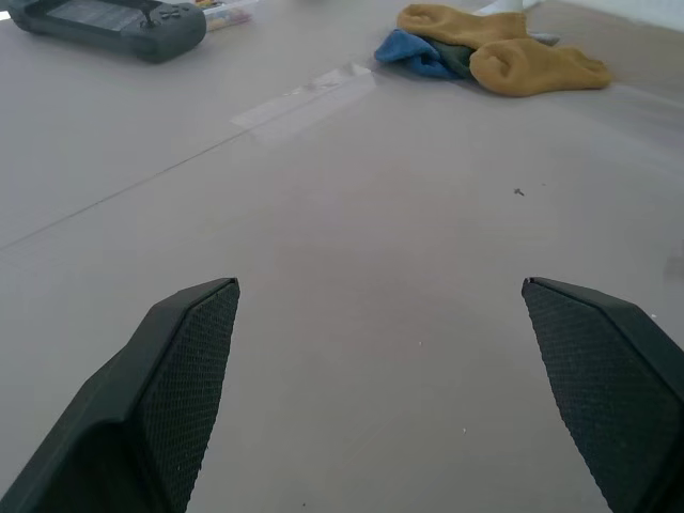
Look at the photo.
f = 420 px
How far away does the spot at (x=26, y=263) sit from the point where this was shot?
About 23.9 centimetres

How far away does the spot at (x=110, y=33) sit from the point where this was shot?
About 43.4 centimetres

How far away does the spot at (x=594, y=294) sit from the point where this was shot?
About 8.1 centimetres

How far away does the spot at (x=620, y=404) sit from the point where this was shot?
About 6.8 centimetres

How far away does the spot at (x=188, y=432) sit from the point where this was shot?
About 7.0 centimetres

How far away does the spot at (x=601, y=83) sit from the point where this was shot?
About 44.6 centimetres

